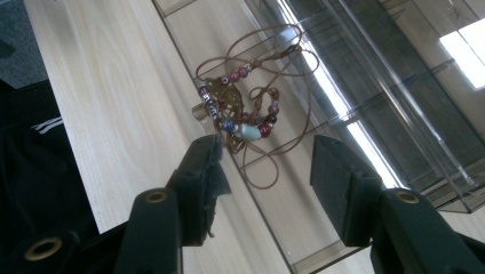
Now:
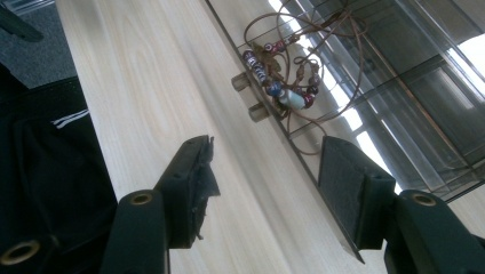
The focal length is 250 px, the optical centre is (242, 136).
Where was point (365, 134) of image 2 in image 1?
hidden
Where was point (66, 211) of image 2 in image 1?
[51, 218]
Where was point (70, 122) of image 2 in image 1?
[53, 128]
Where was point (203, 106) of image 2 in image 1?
[175, 121]
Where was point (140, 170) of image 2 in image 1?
[114, 185]
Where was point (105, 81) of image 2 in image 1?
[80, 95]
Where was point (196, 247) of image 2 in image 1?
hidden
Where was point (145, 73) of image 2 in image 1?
[119, 87]
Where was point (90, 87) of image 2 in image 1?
[65, 101]
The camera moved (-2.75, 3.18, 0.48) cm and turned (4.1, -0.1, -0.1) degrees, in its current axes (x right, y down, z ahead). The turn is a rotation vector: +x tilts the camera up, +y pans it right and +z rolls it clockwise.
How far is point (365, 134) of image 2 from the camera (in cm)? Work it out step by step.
Same point in image 1: hidden, so can't triangulate
Estimated depth ~ 23.3 cm
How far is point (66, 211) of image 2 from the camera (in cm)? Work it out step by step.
Same point in image 1: (51, 218)
Lens distortion: small
Without the rotation = (51, 218) rotated by (-4.1, 0.1, 0.1) degrees = (46, 238)
Parallax in y = 238 - 211 = 27 px
Pixels from centre = 238 - 136 = 102 px
Depth = (focal length * move down - pixels from centre * move ahead) / parallax = (250 * 3.18 - 102 * 0.48) / 27 = (795 - 48.96) / 27 = 746.04 / 27 = 27.6 cm
